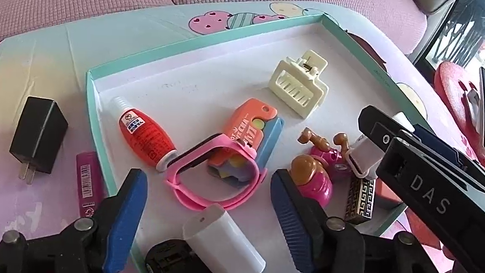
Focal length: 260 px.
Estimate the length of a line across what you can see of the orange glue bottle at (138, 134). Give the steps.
Physical size ≈ 2.8 cm
Endpoints: (128, 145), (153, 120)
Size in pixels = sqrt((153 - 128)^2 + (145 - 120)^2) = 35 px
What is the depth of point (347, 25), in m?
0.34
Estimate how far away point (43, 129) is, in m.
0.17
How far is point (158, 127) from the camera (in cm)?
19.4
